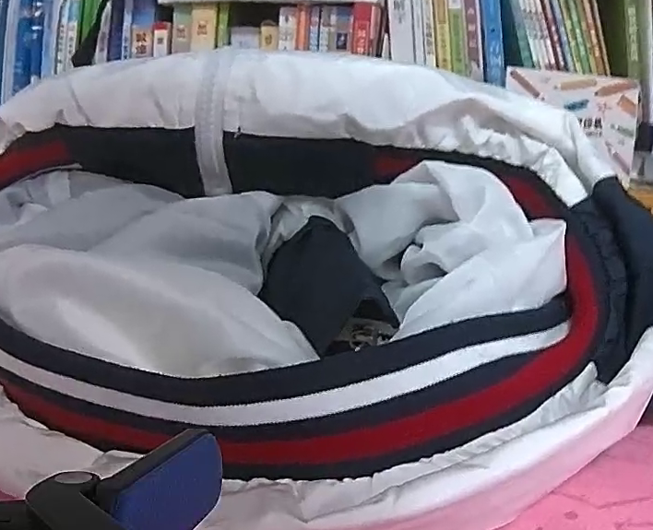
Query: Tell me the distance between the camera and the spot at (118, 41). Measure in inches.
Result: 23.0 inches
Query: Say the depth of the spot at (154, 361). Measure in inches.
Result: 10.2 inches
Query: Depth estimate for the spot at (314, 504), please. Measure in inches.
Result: 9.5 inches
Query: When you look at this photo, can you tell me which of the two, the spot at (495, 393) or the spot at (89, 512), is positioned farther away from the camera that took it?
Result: The spot at (495, 393)
